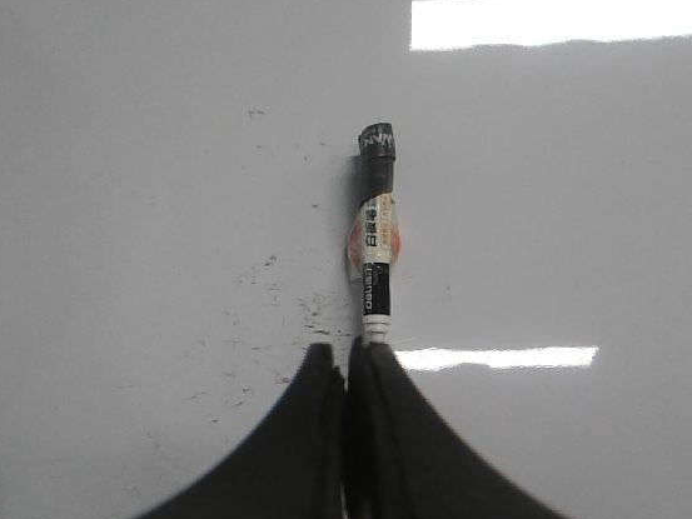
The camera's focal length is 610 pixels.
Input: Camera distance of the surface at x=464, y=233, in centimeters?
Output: 35.5 centimeters
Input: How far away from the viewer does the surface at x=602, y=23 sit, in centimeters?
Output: 38.0 centimeters
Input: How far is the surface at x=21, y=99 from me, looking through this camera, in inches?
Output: 14.6 inches
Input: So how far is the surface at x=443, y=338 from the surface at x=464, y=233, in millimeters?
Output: 62 millimeters
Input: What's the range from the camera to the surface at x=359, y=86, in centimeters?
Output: 37.3 centimeters
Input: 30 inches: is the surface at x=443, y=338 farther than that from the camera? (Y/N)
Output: N
